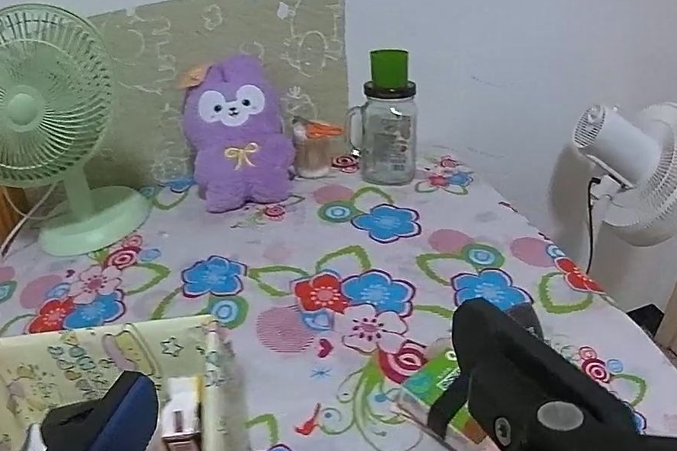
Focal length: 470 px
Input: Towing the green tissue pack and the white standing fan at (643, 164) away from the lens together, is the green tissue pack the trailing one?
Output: yes
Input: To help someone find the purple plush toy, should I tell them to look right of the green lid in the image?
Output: no
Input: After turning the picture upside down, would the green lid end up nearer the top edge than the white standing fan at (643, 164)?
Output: no
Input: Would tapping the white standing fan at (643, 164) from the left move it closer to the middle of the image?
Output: no
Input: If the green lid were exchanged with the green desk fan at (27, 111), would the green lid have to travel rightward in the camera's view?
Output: no
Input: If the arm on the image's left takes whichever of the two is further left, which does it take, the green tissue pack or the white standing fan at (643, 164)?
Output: the green tissue pack
